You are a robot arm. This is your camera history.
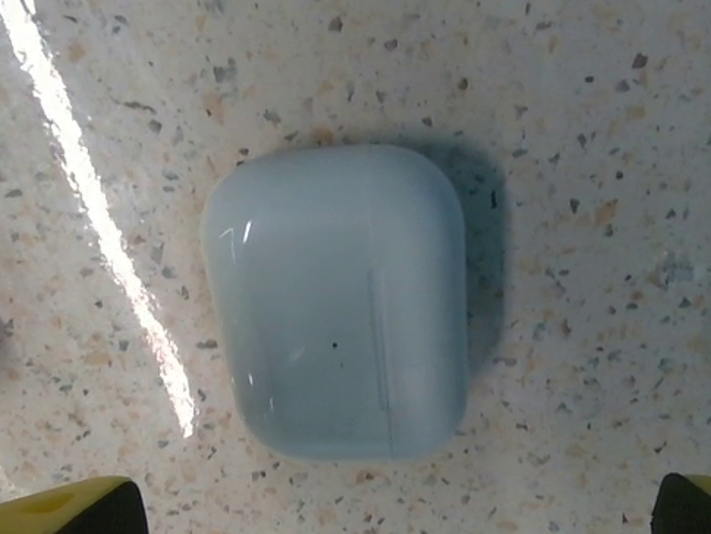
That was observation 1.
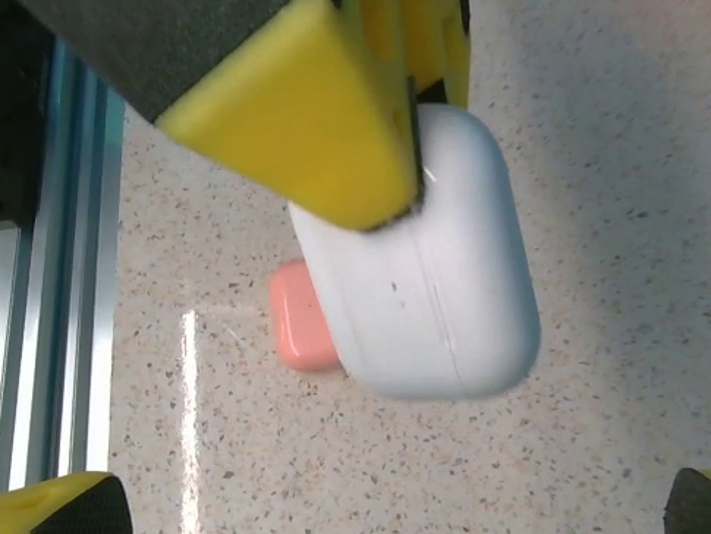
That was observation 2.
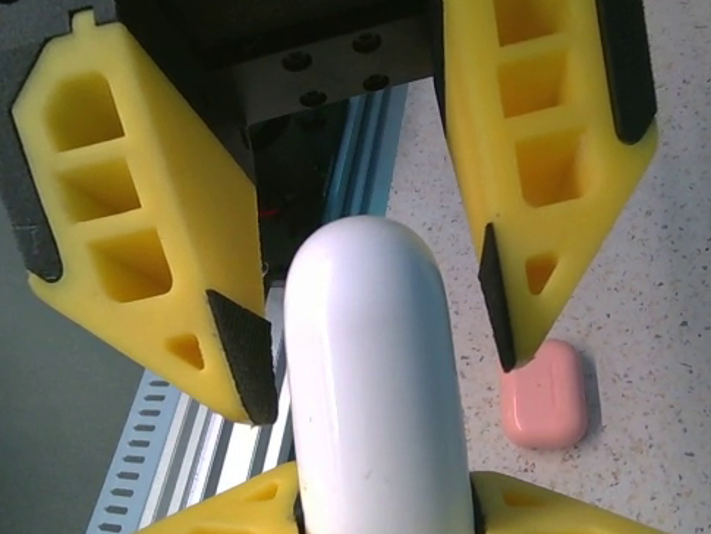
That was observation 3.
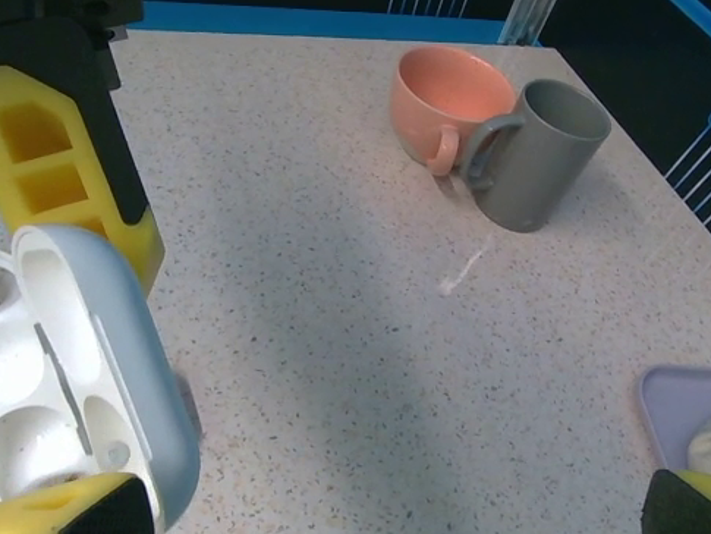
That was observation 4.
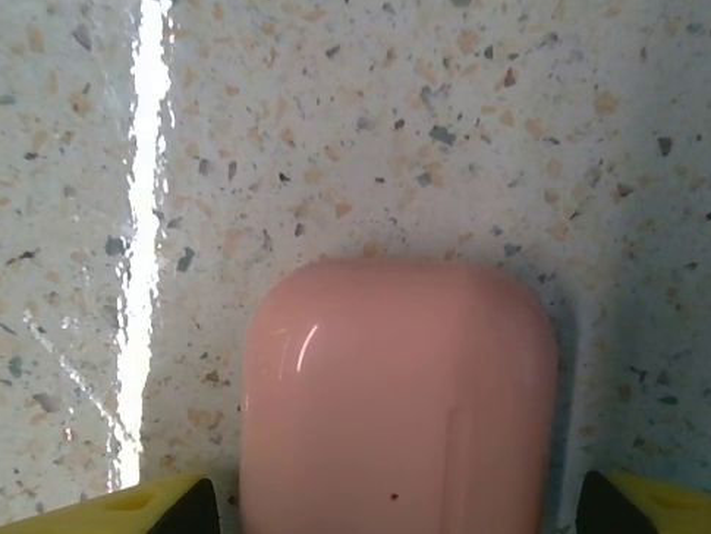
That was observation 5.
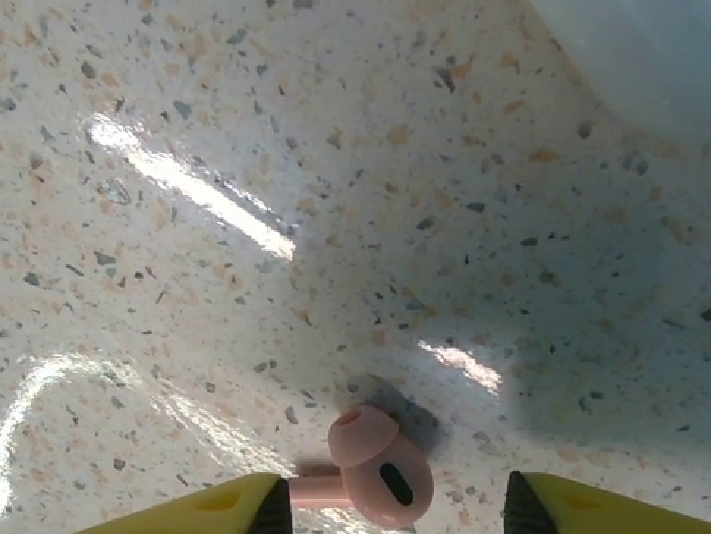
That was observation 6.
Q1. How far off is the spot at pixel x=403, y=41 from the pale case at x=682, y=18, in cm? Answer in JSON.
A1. {"value_cm": 4}

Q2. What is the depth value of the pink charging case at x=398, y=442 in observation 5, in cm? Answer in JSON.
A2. {"value_cm": 7}

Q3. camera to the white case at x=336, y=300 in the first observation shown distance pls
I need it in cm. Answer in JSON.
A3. {"value_cm": 9}

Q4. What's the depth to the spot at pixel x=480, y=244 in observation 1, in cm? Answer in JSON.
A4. {"value_cm": 11}

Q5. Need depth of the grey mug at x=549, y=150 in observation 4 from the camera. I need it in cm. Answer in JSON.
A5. {"value_cm": 46}

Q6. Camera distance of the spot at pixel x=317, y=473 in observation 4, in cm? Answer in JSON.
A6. {"value_cm": 35}

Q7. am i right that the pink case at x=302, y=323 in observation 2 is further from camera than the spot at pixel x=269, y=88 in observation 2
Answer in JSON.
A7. {"value": true}

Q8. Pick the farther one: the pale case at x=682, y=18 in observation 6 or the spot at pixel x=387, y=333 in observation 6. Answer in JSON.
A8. {"value": "spot at pixel x=387, y=333 in observation 6"}

